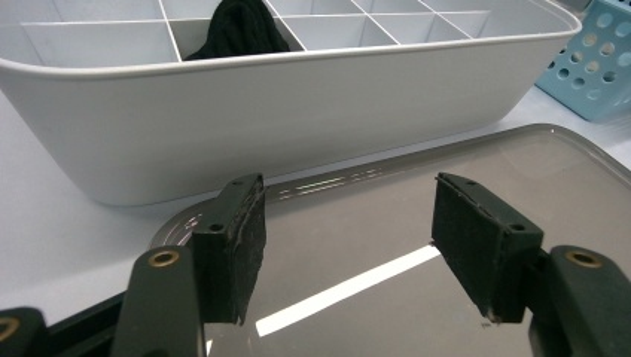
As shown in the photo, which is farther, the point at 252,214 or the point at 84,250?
the point at 84,250

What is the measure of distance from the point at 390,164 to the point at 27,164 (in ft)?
0.641

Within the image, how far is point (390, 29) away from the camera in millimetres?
228

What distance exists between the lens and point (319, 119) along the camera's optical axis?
0.153 m

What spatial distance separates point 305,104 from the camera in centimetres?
14.0

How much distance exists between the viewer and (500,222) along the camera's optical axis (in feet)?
0.236

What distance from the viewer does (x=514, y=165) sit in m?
0.220

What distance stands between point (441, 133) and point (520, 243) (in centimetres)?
16.4

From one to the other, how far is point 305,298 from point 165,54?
0.145m

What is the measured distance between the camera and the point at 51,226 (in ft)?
0.467

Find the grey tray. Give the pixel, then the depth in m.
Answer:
(372,223), 0.170 m

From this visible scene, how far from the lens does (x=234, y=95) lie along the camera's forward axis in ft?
0.397

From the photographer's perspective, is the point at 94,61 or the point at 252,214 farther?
the point at 94,61

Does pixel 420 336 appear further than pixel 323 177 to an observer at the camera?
No

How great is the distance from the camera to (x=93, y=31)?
0.502ft

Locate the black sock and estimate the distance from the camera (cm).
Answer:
(238, 29), 13.7 cm

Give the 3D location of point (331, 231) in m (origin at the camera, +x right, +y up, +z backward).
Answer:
(0.007, -0.026, -0.163)

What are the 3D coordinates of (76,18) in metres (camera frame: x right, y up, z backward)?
(-0.158, 0.105, -0.211)

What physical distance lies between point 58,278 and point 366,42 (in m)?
0.209
